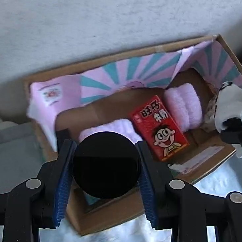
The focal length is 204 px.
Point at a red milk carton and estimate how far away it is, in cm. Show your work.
Location: (160, 127)
Opposite edges: (141, 105), (174, 154)
Span in pixels = √((174 − 141)² + (154 − 105)²) = 59 px
Real span ≈ 8.3 cm
Depth = focal length × real span / span in pixels = 204 × 8.3 / 59 = 28.7 cm
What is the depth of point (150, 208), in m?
0.076
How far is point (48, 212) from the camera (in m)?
0.068
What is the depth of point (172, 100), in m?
0.284
